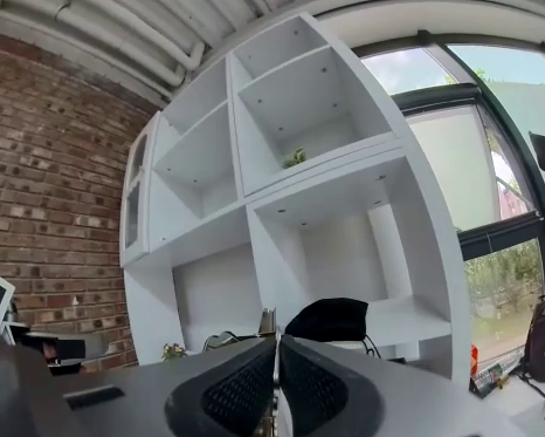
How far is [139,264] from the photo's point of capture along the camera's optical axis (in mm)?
585

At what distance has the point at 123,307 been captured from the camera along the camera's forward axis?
62.4 centimetres

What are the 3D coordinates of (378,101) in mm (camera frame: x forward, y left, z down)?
(242, -166, -197)

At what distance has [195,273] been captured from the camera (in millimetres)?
828

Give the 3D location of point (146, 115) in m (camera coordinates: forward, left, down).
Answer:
(1.085, 0.900, -0.773)

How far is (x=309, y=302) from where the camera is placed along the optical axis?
0.403m

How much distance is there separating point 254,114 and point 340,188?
13.87 inches

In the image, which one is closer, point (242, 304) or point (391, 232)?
point (391, 232)

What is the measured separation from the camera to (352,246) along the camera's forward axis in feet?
1.660

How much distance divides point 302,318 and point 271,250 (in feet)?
0.444

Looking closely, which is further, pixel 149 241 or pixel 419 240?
pixel 149 241

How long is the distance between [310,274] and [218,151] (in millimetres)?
527

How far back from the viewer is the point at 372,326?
21.1cm

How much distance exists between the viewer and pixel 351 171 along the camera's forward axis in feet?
0.772

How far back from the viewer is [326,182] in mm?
253

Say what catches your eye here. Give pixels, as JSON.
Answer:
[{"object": "window", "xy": [481, 179]}]

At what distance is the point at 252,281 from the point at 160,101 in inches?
62.35

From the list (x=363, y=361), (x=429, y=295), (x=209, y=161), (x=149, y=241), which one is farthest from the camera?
(x=209, y=161)
